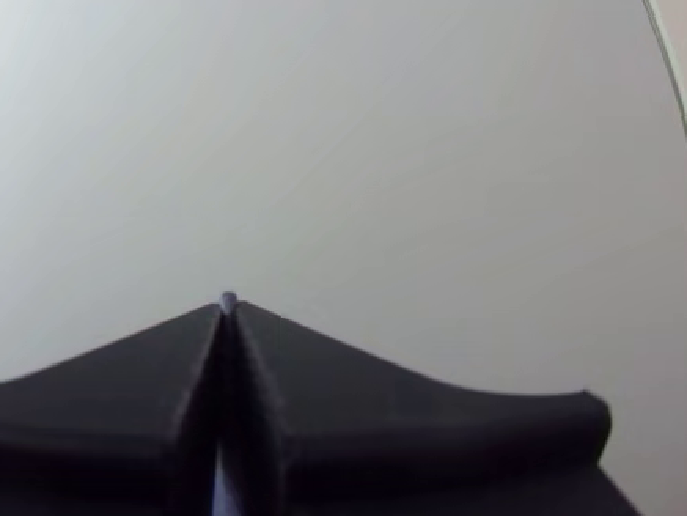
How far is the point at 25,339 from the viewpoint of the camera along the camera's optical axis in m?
0.568

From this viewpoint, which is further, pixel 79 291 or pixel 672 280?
pixel 672 280

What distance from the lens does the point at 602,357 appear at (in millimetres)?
631

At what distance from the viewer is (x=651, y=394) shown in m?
0.638

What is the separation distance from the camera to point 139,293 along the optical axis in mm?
582

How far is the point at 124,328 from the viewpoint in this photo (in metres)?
0.579

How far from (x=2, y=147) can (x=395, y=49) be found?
1.669 feet

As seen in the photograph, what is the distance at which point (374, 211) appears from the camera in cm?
60.7

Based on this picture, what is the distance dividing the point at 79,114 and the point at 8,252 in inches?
7.69

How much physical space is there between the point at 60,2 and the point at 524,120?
620 millimetres

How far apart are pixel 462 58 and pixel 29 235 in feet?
1.882

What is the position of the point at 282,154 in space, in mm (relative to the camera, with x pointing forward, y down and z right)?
(600, -116, -68)

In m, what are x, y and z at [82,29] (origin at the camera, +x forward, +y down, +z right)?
(0.582, -0.288, -0.326)

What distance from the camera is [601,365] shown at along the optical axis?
631 millimetres

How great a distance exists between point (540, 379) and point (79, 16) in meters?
0.739

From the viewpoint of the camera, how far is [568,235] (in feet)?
2.061

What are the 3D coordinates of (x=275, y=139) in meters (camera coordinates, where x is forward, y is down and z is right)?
(0.600, -0.134, -0.076)

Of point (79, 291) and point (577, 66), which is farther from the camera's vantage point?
point (577, 66)

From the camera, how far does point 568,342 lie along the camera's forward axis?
626 mm

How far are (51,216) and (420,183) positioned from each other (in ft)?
1.436
